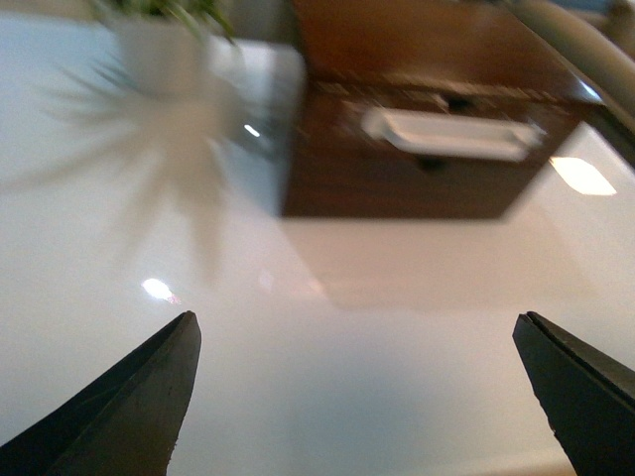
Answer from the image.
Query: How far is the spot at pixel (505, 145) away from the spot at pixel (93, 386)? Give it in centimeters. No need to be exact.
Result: 45 centimeters
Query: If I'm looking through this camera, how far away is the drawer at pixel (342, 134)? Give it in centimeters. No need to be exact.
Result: 38 centimeters
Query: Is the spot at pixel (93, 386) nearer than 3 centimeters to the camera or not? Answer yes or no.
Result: No
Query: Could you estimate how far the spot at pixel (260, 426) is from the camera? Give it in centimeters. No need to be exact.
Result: 34 centimeters
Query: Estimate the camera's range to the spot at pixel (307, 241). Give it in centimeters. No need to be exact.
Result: 47 centimeters
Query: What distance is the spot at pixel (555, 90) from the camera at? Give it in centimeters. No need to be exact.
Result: 41 centimeters
